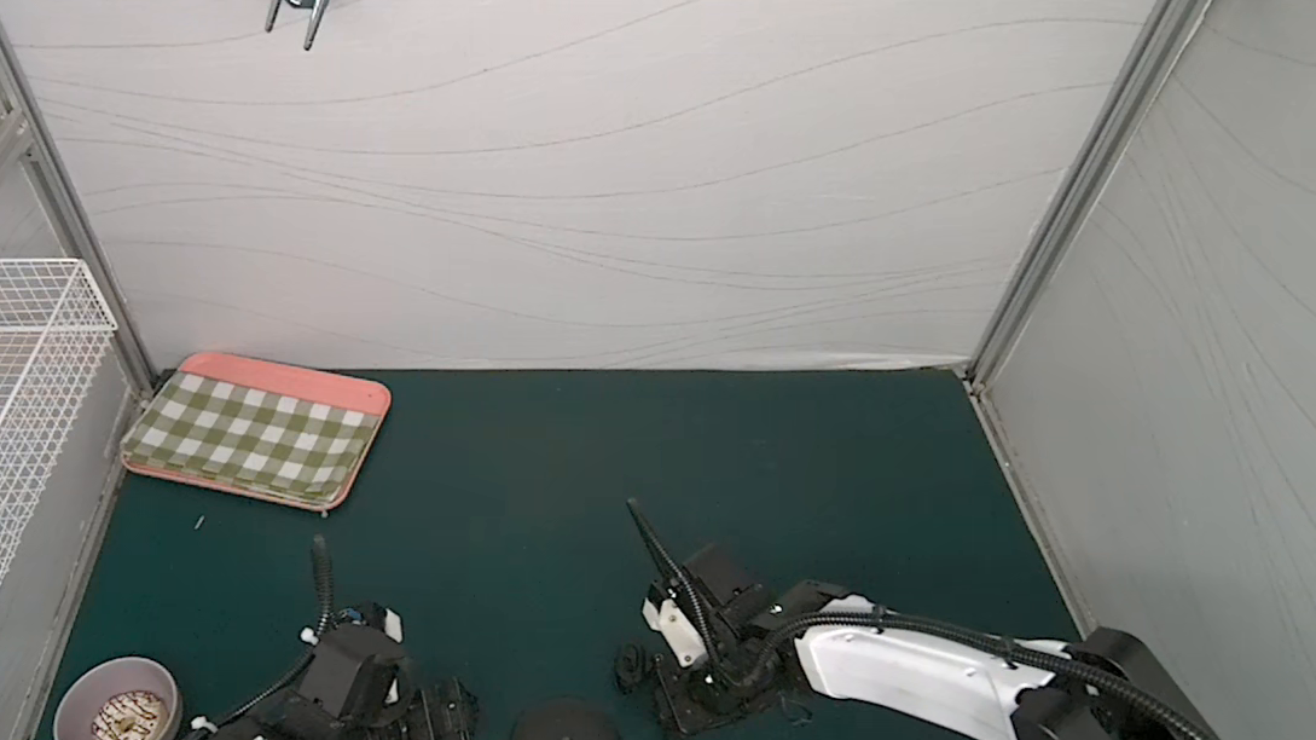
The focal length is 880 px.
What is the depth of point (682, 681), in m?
0.82
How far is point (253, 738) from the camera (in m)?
0.61
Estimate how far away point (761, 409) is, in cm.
121.8
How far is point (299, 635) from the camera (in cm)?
66.0
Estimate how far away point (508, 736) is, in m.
0.90
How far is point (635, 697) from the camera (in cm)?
93.2
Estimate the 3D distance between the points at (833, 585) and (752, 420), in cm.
54.9
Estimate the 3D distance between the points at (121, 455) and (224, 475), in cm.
14.0
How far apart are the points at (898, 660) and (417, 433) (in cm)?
73.9
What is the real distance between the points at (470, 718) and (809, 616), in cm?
32.8
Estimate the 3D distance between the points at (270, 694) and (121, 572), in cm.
48.0
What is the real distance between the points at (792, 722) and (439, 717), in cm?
29.9
